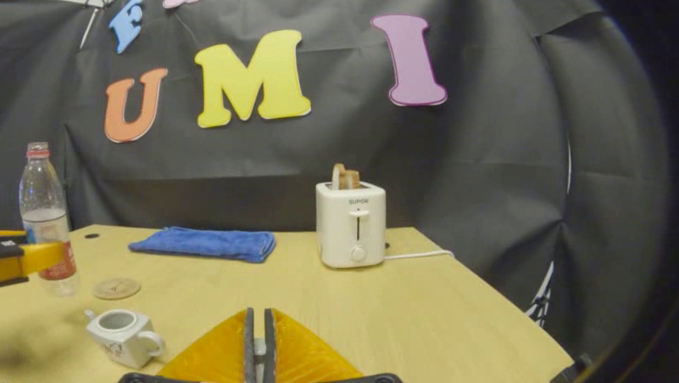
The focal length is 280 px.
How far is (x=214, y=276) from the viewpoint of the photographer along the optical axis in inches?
17.52

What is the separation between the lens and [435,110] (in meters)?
0.625

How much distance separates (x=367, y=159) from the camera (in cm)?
68.6

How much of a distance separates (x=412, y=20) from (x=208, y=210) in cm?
86.5

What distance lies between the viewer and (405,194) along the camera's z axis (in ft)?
2.330

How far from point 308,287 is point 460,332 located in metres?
0.263

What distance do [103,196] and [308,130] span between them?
33.69 inches

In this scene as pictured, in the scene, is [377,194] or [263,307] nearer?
[263,307]

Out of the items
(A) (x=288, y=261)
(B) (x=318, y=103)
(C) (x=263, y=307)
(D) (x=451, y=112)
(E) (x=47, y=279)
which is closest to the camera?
(E) (x=47, y=279)

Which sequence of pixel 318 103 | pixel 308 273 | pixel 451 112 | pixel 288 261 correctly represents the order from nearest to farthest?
pixel 308 273, pixel 288 261, pixel 451 112, pixel 318 103

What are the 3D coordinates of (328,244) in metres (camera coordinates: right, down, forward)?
(-0.018, 0.112, 0.501)

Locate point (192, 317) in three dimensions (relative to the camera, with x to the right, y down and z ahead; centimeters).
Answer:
(-19.2, 20.4, 29.9)

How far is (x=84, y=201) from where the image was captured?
0.762 m

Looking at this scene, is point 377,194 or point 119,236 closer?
point 377,194

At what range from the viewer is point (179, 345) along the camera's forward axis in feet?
0.755

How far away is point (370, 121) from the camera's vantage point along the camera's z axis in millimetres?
660

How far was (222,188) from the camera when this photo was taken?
72.7cm

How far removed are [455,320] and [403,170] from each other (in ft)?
1.498

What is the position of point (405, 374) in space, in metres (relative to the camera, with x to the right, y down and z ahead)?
(0.085, 0.205, 0.212)

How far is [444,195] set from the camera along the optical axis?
677 mm

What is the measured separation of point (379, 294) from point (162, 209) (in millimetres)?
743

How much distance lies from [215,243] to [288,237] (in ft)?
0.677

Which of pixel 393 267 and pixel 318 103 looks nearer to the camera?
pixel 393 267
